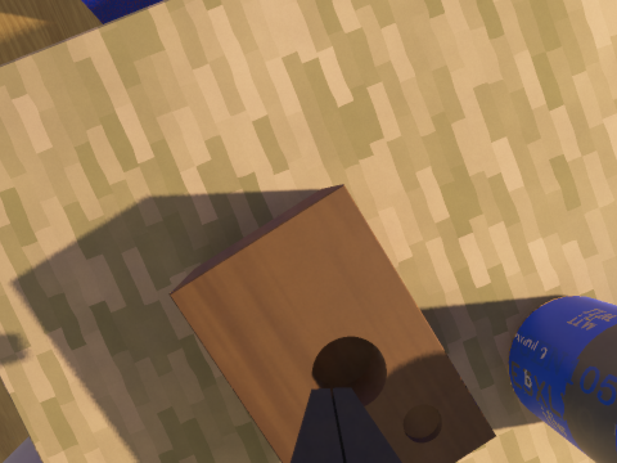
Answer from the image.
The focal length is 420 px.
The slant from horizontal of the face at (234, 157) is 0 deg.
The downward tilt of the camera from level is 83 deg.
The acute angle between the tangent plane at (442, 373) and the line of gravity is 90 deg.
